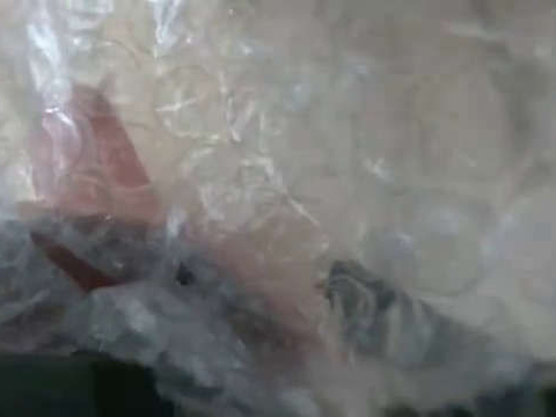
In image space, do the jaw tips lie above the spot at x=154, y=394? Yes.
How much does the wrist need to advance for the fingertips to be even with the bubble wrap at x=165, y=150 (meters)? Looks like 0.060 meters.
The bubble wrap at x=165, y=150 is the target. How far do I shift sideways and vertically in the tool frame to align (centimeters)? It's 4.1 centimeters to the left and 2.4 centimeters up.
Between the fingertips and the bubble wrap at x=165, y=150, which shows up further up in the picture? The bubble wrap at x=165, y=150 is further up in the picture.
